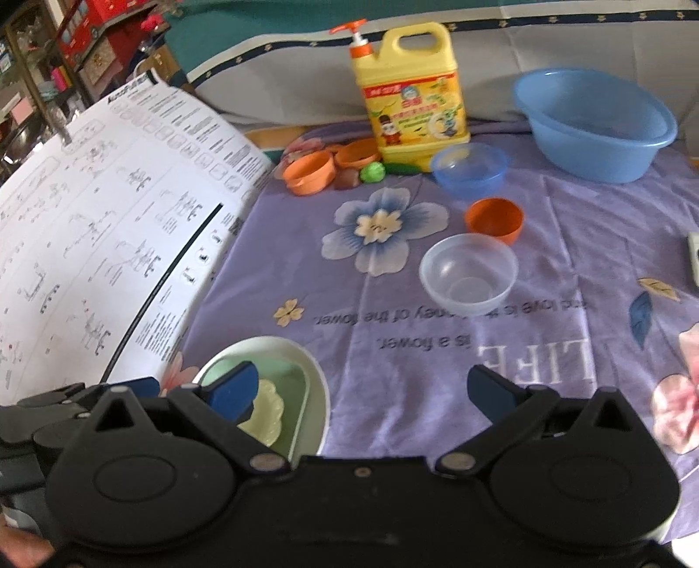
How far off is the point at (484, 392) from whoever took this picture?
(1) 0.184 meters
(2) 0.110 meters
2
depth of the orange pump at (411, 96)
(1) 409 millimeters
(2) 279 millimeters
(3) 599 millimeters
1
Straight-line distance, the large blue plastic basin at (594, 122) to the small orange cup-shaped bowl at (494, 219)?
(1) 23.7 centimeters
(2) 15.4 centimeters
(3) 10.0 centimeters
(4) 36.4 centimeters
4
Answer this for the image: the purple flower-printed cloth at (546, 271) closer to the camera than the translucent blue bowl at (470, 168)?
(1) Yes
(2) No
1
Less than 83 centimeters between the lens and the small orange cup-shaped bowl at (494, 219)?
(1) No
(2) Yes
2
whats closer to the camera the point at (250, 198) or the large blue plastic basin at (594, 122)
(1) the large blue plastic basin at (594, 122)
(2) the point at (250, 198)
1
